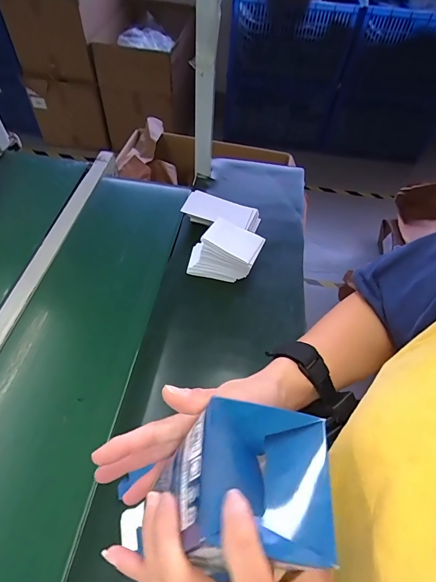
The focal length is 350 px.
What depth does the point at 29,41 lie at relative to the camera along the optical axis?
4.930 feet

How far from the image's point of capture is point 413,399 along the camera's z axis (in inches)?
8.64

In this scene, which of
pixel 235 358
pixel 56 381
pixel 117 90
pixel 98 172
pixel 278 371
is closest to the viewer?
pixel 278 371

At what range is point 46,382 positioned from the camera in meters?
0.580

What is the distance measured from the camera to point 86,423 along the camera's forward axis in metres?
0.577

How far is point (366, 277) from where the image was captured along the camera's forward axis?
13.82 inches

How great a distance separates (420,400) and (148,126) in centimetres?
140.6

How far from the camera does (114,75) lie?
57.83 inches

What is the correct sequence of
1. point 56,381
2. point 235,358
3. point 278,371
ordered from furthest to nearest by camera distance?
1. point 235,358
2. point 56,381
3. point 278,371

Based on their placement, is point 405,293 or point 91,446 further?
point 91,446

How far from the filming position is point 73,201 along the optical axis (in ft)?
2.963

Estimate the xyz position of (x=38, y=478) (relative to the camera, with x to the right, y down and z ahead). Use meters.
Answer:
(-0.270, 0.282, 0.531)

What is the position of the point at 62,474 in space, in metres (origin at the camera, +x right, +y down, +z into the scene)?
(-0.241, 0.285, 0.547)

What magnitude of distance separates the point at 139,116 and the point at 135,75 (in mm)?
164

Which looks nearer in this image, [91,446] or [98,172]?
[91,446]

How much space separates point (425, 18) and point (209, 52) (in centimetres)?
154.4

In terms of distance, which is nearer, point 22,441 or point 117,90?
point 22,441

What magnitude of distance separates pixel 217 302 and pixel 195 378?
15.6 cm

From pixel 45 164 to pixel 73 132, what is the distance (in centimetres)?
94.2

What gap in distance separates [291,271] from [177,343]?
11.05 inches

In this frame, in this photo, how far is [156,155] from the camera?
1.438 m

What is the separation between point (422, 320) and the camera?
0.297 metres

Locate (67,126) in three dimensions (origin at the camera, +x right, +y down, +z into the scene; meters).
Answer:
(-0.744, -0.811, 1.737)
